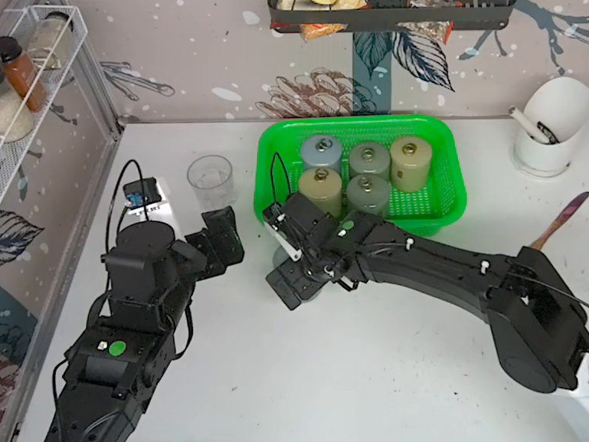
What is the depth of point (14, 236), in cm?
93.0
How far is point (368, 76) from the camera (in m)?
1.211
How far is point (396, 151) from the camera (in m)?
1.052
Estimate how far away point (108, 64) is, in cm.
116.3
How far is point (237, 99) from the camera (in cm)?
123.5
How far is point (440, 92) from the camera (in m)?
1.238
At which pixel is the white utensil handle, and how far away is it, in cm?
(534, 131), 106.1 cm
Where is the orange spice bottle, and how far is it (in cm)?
(19, 70), 76.3 cm
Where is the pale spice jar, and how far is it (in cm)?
(47, 34), 87.5 cm
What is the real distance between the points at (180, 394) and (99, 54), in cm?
69.6
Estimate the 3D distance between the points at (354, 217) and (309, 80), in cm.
56.2
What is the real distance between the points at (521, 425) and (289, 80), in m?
0.789
